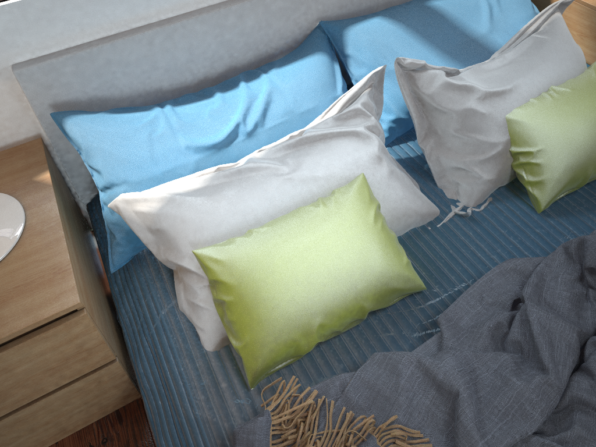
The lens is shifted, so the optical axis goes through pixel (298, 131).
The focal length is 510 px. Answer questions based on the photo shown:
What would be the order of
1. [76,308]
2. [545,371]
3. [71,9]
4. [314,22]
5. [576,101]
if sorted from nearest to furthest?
[545,371], [76,308], [71,9], [576,101], [314,22]

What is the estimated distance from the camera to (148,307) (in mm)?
1303

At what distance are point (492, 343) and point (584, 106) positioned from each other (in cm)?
75

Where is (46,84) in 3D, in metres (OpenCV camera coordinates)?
(-0.68, -0.13, 1.37)

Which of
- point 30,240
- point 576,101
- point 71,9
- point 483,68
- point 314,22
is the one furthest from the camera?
point 314,22

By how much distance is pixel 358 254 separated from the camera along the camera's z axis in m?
1.16

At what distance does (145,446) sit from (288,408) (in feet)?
1.79

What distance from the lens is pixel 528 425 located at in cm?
91

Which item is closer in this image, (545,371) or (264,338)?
(545,371)

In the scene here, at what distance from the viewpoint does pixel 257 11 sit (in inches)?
61.5

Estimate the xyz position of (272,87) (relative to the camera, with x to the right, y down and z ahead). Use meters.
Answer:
(-0.07, -0.13, 1.50)

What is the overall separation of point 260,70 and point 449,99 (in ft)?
1.89

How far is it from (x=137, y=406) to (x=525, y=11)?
1793 mm

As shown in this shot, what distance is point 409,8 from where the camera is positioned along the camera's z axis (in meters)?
1.71

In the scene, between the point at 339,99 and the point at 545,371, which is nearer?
the point at 545,371

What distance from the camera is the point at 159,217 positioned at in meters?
1.25

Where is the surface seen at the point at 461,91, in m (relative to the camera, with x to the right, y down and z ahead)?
(0.46, -0.11, 1.44)

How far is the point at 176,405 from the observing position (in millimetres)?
1127

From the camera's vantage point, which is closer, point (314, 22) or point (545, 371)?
point (545, 371)

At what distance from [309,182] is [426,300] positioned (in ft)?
1.33

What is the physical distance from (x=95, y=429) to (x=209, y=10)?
119 cm

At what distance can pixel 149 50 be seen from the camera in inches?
57.6

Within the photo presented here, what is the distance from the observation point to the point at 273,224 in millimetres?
1208
